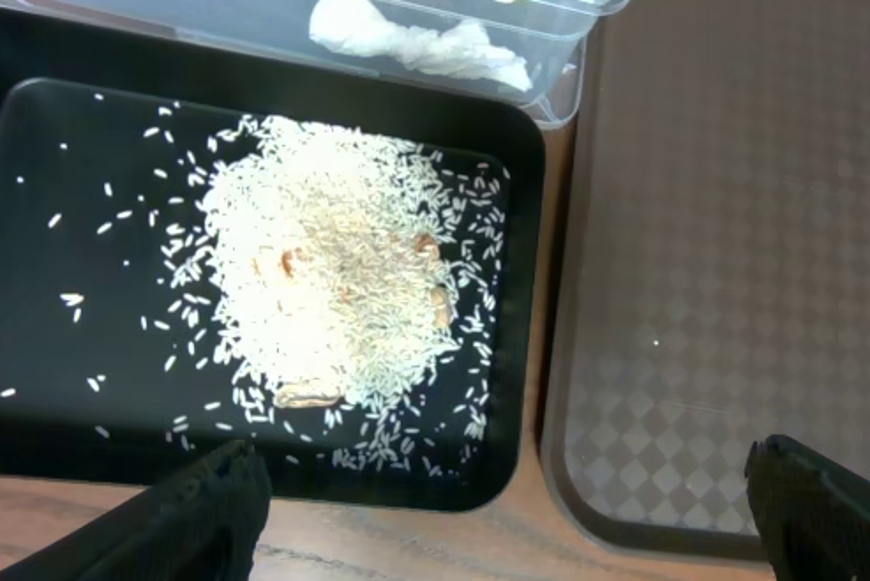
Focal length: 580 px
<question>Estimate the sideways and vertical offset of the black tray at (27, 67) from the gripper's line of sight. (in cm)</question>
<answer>left by 22.9, up by 3.8</answer>
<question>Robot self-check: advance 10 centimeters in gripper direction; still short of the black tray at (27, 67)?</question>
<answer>Yes</answer>
